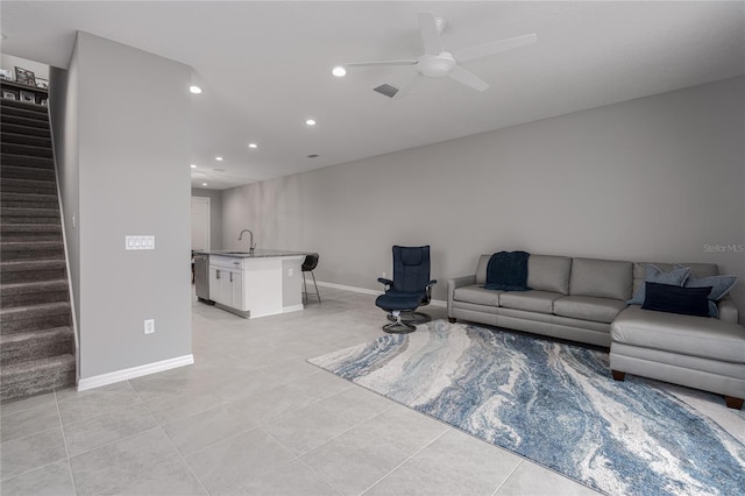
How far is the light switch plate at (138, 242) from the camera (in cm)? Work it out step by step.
Endpoints: (124, 243), (155, 242)
Actual span: about 25.7 cm
Apparent span = sqrt((155 - 124)^2 + (243 - 242)^2) = 31 px
Focal length: about 350 px
Depth = focal length * actual span / apparent span = 350 * 25.7 / 31 = 290.2 cm
